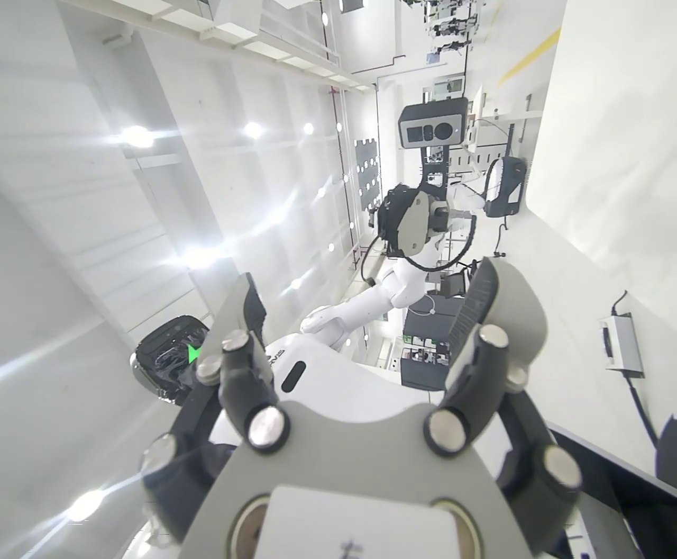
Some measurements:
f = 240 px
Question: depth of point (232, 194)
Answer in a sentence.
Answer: Point (232, 194) has a depth from the camera of 403.5cm.

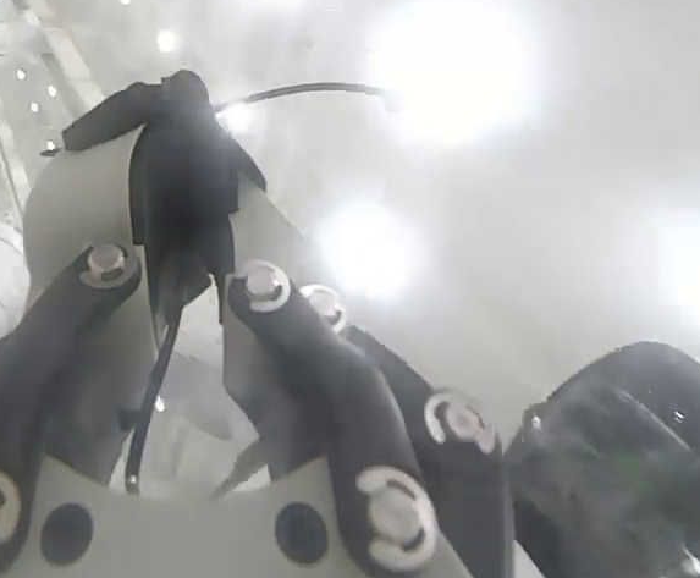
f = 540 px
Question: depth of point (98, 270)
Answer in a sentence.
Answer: Point (98, 270) has a depth from the camera of 8.7cm.

